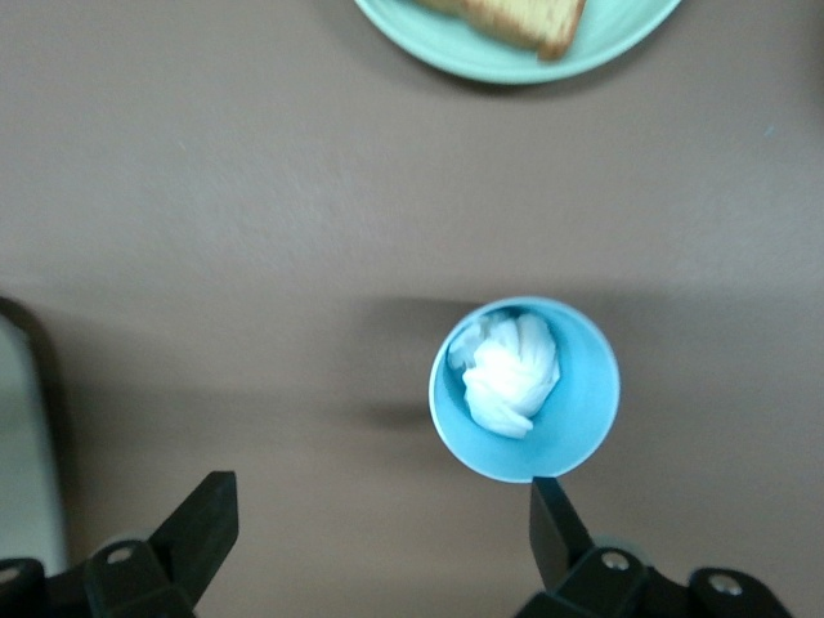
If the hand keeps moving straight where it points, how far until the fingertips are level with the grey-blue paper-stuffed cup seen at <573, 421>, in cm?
6.9 centimeters
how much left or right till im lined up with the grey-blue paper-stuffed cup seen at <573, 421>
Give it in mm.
right 84 millimeters
